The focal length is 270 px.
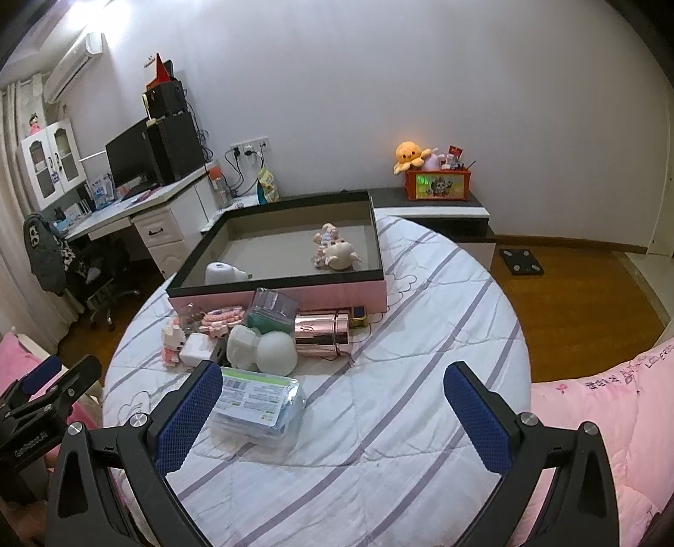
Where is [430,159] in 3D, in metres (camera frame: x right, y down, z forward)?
(0.449, -0.553, 1.142)

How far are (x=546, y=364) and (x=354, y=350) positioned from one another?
3.581 feet

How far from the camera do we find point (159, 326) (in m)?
0.32

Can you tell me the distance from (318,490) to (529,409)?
0.20 metres

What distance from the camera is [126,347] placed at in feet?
0.95

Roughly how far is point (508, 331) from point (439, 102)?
1.33 meters

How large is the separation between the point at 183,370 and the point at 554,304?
5.138 ft

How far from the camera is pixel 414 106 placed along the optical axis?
113.6 centimetres

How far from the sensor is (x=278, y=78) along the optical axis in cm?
109.9

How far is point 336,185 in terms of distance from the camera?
1.46 metres

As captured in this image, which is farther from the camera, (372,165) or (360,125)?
(372,165)

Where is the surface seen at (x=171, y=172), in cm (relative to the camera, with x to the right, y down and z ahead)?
(-85.5, -54.3, 112.1)

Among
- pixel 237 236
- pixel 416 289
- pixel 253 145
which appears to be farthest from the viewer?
pixel 253 145

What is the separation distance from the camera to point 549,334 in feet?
3.06

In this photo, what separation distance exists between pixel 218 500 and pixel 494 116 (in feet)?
5.59

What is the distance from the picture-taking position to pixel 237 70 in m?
1.06

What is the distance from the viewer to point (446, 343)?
0.24 metres

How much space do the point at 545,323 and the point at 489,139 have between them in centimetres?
101.6

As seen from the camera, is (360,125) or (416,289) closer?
(416,289)

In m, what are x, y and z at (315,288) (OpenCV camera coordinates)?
(-0.022, 0.016, 0.278)

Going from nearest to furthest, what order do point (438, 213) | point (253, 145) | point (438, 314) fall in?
point (438, 314)
point (438, 213)
point (253, 145)

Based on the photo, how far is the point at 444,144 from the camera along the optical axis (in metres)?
1.24

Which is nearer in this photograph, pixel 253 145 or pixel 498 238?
pixel 253 145
